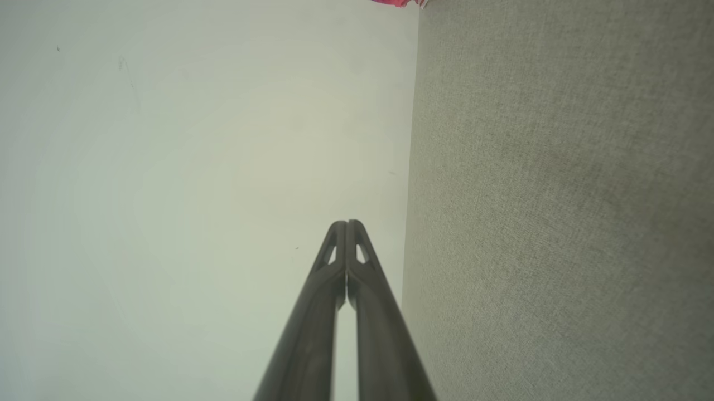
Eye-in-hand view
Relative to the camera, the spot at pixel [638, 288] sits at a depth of 11.3 centimetres.
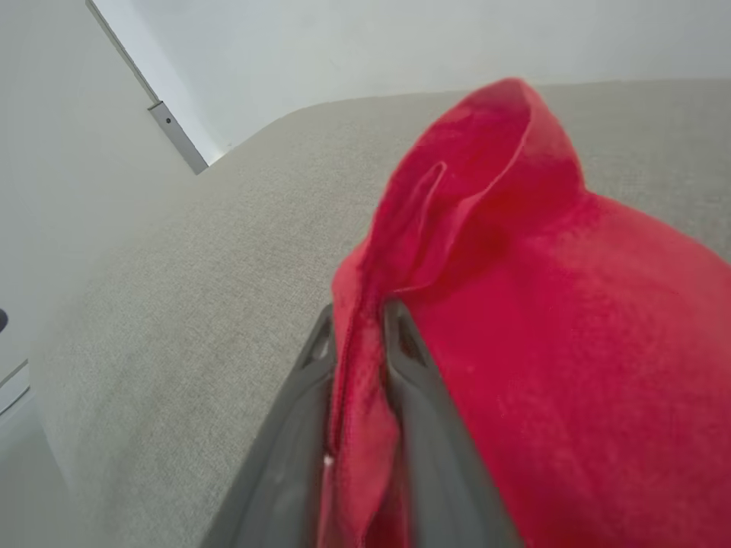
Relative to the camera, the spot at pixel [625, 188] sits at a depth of 18.5 centimetres.
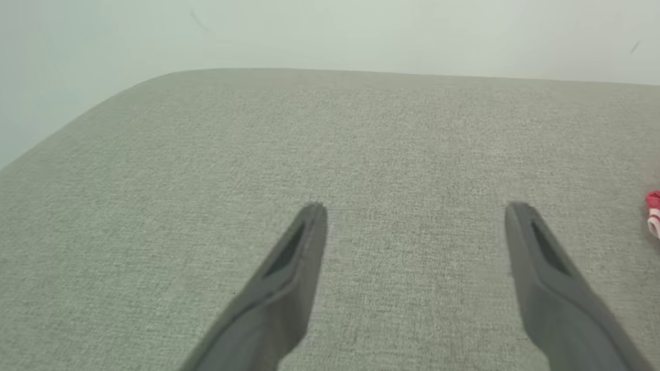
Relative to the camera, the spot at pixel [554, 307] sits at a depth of 7.4 centimetres.
